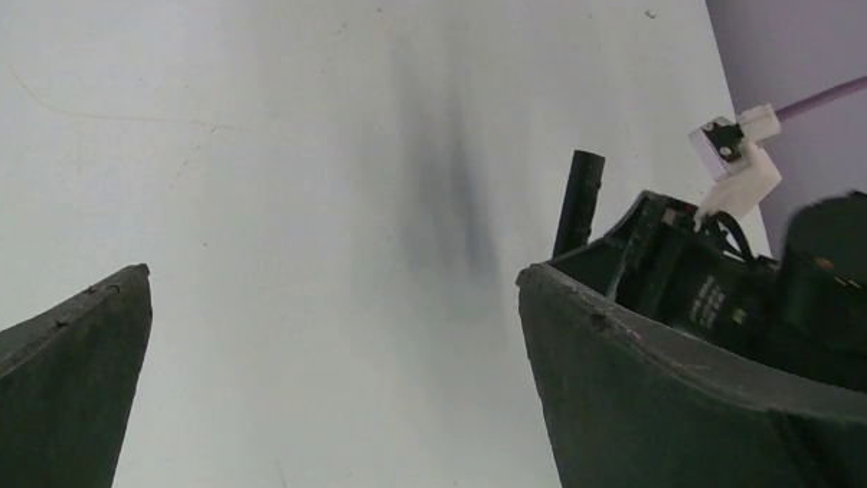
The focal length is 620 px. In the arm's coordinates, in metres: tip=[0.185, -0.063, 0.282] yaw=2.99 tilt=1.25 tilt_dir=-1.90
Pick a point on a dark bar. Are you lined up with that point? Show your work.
Dark bar: at (582, 199)
Going straight down, the gripper lands at: (132, 365)
Offset right in the image ≈ 0.303 m
Offset up in the image ≈ 0.125 m
Image right, in the arm's axes = (cos(yaw), sin(yaw)) = (cos(2.99), sin(2.99)) = (-0.989, 0.151)
Image up, in the arm's axes = (-sin(yaw), cos(yaw)) = (-0.151, -0.989)
Move = offset right * image right + offset up * image up = 0.303 * (-0.989, 0.151) + 0.125 * (-0.151, -0.989) = (-0.319, -0.078) m
Goal = tip + move = (0.185, -0.063) + (-0.319, -0.078) = (-0.134, -0.141) m
Length of the move = sqrt((-0.319)^2 + (-0.078)^2) = 0.328 m
Lined up (within 0.02 m)? 0.328 >= 0.02, so no
